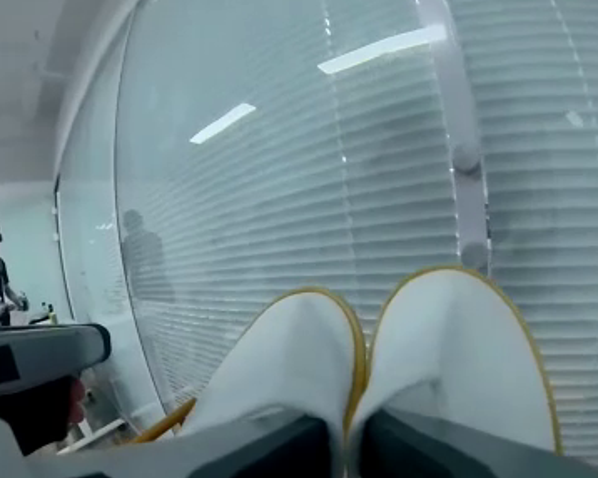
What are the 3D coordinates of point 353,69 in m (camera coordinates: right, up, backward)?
(0.067, 0.244, -0.330)

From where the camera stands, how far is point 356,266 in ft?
1.116

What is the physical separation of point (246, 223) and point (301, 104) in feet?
0.721

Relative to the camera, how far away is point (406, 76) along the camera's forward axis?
286 millimetres

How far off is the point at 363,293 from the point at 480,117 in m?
0.268

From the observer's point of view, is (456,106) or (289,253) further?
(289,253)

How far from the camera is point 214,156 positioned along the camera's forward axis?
20.29 inches

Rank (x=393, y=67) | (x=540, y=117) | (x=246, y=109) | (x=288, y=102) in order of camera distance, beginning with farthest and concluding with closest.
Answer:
(x=246, y=109) > (x=288, y=102) > (x=393, y=67) > (x=540, y=117)

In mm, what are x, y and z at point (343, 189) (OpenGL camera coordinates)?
(60, 69, -348)

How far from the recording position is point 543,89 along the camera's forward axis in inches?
7.30

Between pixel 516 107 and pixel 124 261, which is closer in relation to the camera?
pixel 516 107

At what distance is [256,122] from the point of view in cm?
44.3

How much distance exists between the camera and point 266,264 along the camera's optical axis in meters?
0.445

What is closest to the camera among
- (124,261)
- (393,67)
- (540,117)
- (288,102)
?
(540,117)

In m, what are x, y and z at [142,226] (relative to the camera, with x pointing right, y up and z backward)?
(-0.482, 0.050, -0.754)

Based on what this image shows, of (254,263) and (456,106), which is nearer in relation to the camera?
(456,106)

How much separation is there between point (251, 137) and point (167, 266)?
16.82 inches

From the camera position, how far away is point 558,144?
0.181m

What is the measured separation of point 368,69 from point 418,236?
24.1cm

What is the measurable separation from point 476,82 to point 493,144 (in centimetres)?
8.0

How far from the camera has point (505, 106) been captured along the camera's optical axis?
0.706ft

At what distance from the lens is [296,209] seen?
1.304ft

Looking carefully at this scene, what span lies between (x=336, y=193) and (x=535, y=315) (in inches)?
11.79
